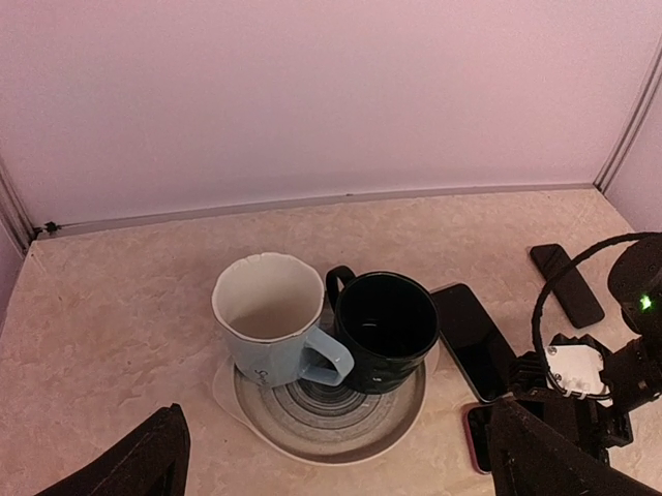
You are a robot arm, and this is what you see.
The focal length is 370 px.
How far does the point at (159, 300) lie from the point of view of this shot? About 0.389 metres.
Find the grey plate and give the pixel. (310, 420)
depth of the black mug About 0.352 metres.
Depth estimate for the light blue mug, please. About 0.320 metres.
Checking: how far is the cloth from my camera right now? Not in frame.
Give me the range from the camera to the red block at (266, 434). Not visible.
